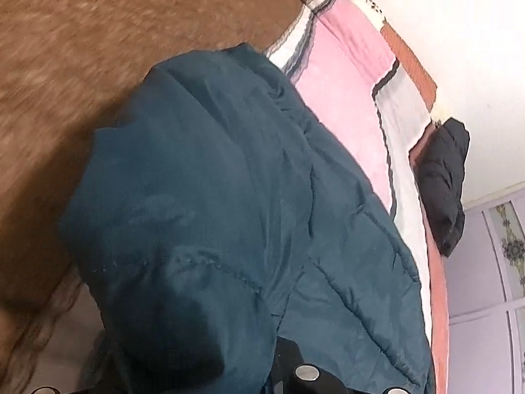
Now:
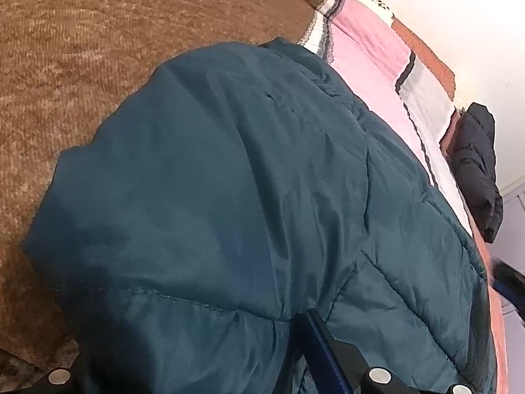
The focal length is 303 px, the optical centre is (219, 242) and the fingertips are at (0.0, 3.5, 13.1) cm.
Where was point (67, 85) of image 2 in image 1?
[7, 114]
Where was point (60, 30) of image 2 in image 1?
[8, 42]
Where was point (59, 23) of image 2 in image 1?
[9, 32]
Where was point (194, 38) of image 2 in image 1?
[152, 47]
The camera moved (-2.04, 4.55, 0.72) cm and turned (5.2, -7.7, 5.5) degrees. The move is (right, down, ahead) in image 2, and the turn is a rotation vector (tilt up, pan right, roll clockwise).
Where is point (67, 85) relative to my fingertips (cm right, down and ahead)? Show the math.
Same point in image 1: (7, 114)
Lens distortion: too large to triangulate
Estimated depth ~ 15.4 cm
Right of the camera ~ -9.5 cm
Down from the camera ~ -9.8 cm
Offset = (right, down, depth) - fingertips = (-9.5, -9.8, 15.4) - (0.0, 3.5, 13.1) = (-9.5, -13.3, 2.3) cm
Would closing now pinch that exact spot? no
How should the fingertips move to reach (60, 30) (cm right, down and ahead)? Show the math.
Same point in image 1: (8, 42)
Lens distortion: too large to triangulate
Estimated depth ~ 16.2 cm
Right of the camera ~ -12.0 cm
Down from the camera ~ -15.8 cm
Offset = (right, down, depth) - fingertips = (-12.0, -15.8, 16.2) - (0.0, 3.5, 13.1) = (-12.0, -19.3, 3.1) cm
Would closing now pinch that exact spot? no
